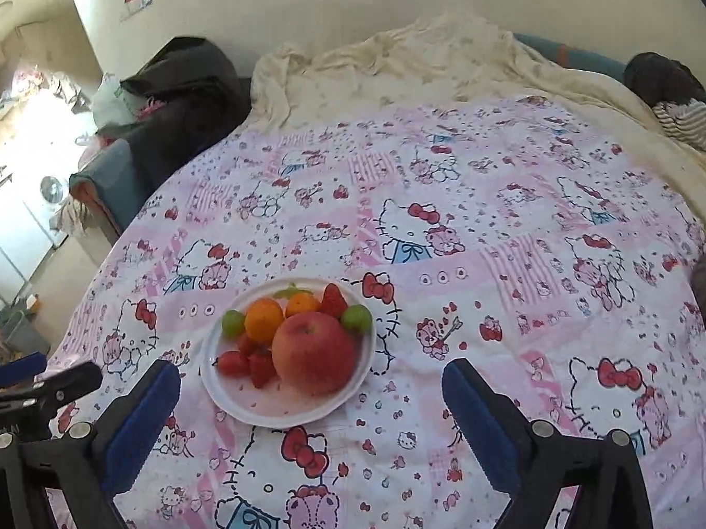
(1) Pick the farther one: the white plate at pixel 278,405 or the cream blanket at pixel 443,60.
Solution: cream blanket
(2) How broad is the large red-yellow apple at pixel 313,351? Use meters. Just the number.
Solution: 0.083
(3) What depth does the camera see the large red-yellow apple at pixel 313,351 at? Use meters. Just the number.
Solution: 0.285
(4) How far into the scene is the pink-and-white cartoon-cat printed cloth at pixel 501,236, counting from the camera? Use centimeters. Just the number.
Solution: 37.3
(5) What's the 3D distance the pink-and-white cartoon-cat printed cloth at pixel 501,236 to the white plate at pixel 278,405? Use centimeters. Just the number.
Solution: 34.8
